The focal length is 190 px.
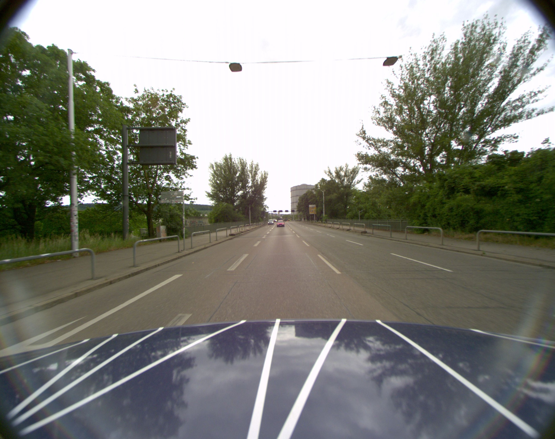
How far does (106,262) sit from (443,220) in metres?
20.7

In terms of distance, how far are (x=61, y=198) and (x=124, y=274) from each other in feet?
23.2

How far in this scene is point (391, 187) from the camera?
2185cm

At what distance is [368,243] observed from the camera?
12391mm

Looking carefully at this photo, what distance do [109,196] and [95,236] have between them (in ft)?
74.3

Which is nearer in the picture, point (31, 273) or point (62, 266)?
point (31, 273)

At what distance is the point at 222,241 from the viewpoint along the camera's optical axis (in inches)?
629

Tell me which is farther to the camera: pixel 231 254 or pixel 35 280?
pixel 231 254

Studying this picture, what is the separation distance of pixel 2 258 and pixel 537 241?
71.3ft

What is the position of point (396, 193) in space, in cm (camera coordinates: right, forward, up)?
(1103, 1825, 266)

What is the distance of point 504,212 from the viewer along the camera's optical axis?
412 inches

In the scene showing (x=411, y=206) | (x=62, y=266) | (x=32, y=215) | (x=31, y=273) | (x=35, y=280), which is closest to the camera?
(x=35, y=280)

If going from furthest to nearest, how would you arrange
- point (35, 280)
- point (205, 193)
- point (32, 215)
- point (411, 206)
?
1. point (205, 193)
2. point (411, 206)
3. point (32, 215)
4. point (35, 280)

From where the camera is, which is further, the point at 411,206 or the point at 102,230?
the point at 102,230

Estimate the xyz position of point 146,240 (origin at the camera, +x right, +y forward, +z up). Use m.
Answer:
(-11.15, 16.43, -1.59)

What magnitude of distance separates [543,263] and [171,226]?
63.8 feet

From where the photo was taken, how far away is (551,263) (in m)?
6.25

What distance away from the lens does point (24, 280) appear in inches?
227

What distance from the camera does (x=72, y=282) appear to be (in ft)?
18.2

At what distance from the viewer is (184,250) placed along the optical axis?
1039 centimetres

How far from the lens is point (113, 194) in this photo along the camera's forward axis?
1709 centimetres

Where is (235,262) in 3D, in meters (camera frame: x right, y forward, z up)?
(-1.77, 7.97, -1.67)

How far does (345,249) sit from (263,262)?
464cm
